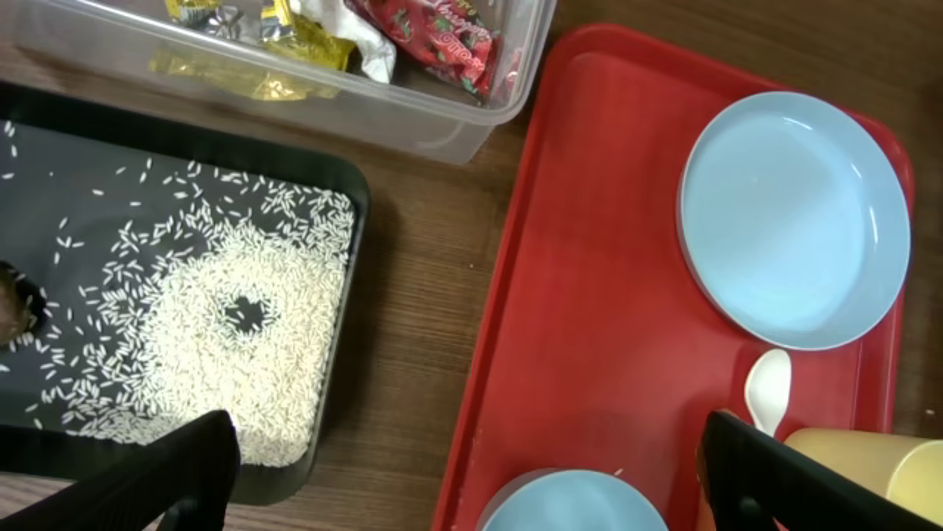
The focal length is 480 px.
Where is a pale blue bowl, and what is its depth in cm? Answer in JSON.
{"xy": [554, 500], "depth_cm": 29.4}
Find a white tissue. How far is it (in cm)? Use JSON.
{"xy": [342, 22], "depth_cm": 28.0}
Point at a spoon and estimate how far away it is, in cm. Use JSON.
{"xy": [771, 373], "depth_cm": 32.4}
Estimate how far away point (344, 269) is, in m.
0.29
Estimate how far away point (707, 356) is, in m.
0.33
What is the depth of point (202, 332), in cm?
27.5
